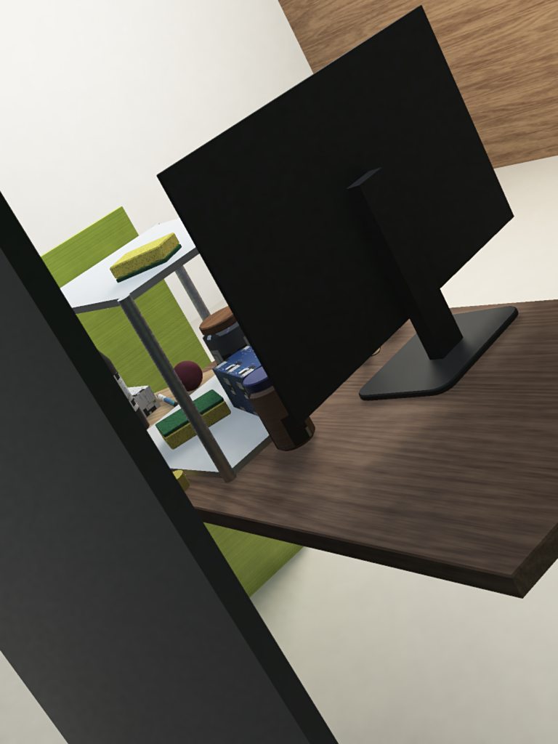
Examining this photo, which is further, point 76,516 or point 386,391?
point 386,391

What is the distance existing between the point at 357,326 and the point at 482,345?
181 millimetres

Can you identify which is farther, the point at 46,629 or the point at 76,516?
the point at 46,629

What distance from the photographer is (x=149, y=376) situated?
224.2 cm

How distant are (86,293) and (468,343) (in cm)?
56.2

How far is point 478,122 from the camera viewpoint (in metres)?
4.715

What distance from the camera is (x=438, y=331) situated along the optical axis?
139.6 cm

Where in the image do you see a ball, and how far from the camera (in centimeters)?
(189, 374), 182.2 centimeters

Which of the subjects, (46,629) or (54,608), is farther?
(46,629)

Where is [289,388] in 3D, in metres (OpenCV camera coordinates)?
(0.013, 0.020, 1.245)

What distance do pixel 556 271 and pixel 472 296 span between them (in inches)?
11.77

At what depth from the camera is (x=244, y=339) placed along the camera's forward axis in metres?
1.639

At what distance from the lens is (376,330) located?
4.442 ft

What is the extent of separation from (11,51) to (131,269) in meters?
3.518

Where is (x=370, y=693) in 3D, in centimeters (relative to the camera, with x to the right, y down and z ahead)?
(17.0, 59.6, 186.9)

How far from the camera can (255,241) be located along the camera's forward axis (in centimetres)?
122.7

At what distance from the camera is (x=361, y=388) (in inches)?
57.01

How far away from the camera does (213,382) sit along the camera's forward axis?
1799mm
